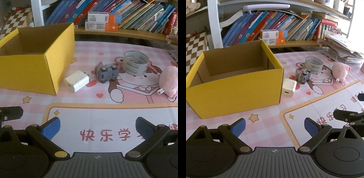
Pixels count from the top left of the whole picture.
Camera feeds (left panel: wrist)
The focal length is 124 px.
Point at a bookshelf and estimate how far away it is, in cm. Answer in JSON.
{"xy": [118, 8], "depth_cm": 47.3}
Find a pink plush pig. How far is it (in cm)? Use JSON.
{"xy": [173, 80], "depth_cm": 27.2}
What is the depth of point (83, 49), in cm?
46.1
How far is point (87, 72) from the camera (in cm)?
36.5
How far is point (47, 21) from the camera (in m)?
0.519
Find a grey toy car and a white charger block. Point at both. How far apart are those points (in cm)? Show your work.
Grey toy car: pixel (107, 74), depth ≈ 32.3 cm
White charger block: pixel (77, 80), depth ≈ 29.9 cm
Gap in the image plane ≈ 7.8 cm
Depth gap = 32.3 - 29.9 = 2.4 cm
Distance = √(gap in the image plane² + depth gap²) = √(7.8² + 2.4²) = 8.2 cm
